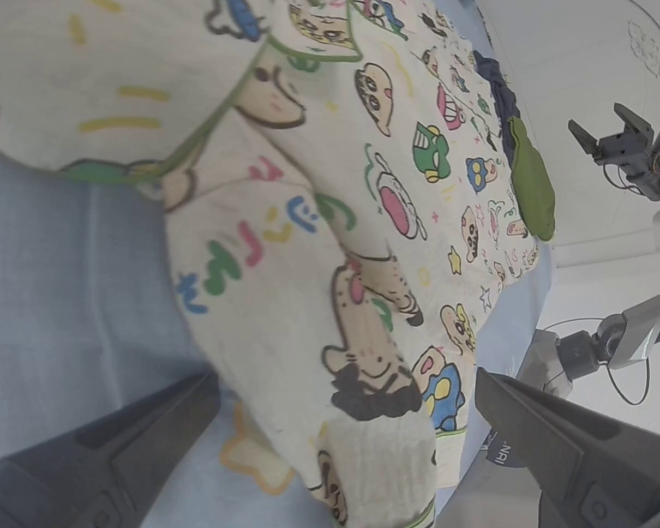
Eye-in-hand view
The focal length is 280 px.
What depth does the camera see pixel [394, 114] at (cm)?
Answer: Roughly 17.3 centimetres
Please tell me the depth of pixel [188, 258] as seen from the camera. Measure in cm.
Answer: Roughly 6.8 centimetres
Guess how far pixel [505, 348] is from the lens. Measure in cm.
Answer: Roughly 29.2 centimetres
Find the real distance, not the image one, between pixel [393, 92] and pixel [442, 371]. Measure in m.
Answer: Roughly 0.183 metres
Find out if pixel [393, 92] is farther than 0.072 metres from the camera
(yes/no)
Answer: Yes
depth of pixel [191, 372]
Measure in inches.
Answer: Roughly 3.0 inches
